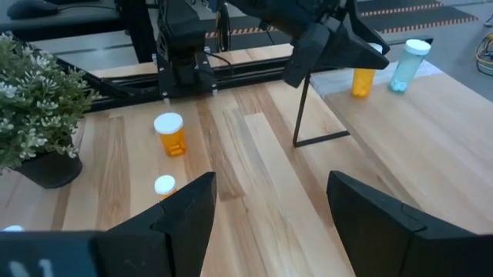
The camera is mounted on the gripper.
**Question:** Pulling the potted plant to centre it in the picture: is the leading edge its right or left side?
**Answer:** Right.

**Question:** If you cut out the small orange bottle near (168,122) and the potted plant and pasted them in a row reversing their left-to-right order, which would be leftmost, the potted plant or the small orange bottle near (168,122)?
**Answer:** The small orange bottle.

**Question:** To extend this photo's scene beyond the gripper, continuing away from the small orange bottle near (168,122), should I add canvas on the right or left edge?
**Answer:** Right.

